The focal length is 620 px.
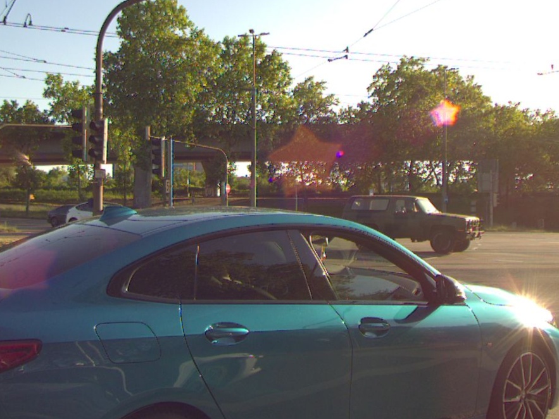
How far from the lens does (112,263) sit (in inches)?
101

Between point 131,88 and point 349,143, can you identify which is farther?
point 349,143

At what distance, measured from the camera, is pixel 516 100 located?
241 ft

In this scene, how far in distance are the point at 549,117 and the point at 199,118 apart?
1702 inches

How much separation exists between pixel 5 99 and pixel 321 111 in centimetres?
3801

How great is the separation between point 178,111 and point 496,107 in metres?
36.9

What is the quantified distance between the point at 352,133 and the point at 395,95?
6.81 meters

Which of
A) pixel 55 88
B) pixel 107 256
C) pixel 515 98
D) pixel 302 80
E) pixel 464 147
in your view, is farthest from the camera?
pixel 302 80

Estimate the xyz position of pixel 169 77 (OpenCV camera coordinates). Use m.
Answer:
(-8.87, -10.21, 49.27)

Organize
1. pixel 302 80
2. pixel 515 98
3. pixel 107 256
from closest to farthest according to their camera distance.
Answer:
pixel 107 256 < pixel 515 98 < pixel 302 80

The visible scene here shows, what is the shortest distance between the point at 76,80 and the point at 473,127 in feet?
135

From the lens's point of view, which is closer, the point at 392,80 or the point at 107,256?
the point at 107,256

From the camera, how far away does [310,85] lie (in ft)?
256

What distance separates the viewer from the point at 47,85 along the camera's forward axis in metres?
51.7

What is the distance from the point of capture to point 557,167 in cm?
7384

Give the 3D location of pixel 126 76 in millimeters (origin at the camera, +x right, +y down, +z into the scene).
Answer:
(-11485, -9611, 45695)

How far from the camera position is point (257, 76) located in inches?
2168

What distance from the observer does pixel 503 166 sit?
70361 mm

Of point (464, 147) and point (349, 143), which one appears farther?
point (349, 143)

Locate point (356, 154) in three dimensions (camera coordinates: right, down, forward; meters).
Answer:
(8.69, -6.11, 73.97)

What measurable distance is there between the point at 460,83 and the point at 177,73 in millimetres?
47314

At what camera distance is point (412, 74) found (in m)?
71.0

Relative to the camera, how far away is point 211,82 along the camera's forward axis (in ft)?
175
